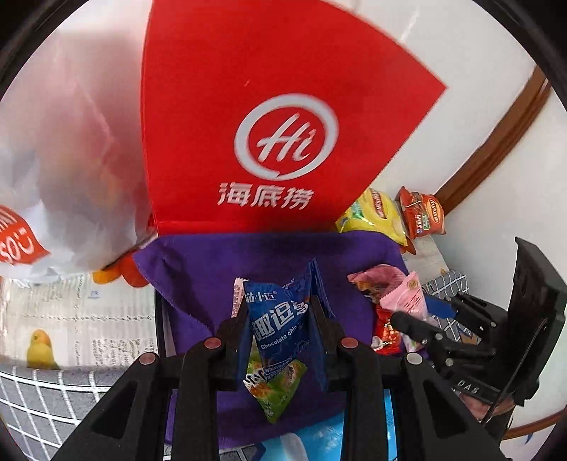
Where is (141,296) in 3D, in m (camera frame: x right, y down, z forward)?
(-0.150, 0.054, 0.198)

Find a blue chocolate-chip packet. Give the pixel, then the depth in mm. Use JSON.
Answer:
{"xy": [276, 319], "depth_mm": 101}

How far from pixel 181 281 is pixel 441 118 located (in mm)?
498

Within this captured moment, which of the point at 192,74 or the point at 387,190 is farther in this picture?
the point at 387,190

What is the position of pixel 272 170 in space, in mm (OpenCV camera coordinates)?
(-6, -67, 184)

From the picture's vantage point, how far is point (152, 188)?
0.162m

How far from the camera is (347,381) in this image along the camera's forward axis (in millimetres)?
63

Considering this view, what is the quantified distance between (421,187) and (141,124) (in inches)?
23.75

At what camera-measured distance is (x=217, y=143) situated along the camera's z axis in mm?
146

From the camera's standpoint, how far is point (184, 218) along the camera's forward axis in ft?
0.681

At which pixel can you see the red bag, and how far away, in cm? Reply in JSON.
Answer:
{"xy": [283, 117], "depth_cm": 13.9}

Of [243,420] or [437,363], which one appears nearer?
[437,363]

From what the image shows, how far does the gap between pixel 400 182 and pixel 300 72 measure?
42.6 centimetres

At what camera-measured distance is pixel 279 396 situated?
154mm

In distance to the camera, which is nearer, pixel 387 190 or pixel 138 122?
pixel 138 122

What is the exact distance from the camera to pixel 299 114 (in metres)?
0.139

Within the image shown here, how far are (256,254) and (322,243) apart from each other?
92 mm

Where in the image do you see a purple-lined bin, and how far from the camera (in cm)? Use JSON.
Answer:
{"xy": [269, 255], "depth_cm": 26.2}

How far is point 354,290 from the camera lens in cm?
28.4

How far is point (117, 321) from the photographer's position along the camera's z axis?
0.171 m
